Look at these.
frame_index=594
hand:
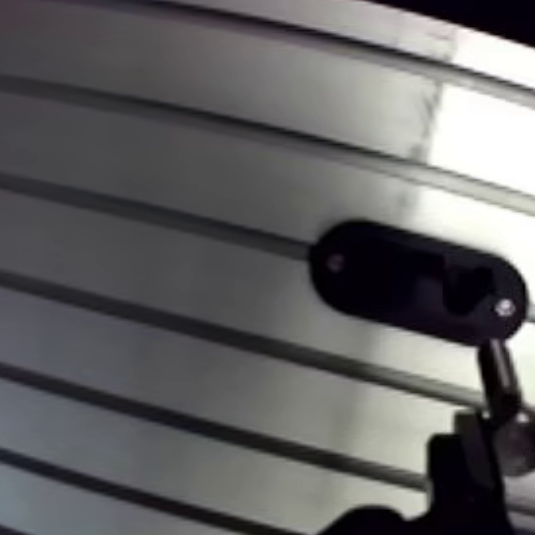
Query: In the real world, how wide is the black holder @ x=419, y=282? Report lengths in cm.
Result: Something like 4.5 centimeters.
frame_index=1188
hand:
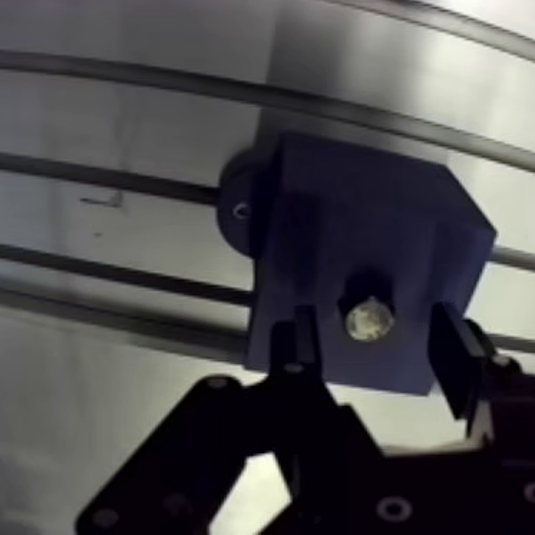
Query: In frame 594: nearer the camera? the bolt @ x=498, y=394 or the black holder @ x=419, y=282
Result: Looks like the bolt.
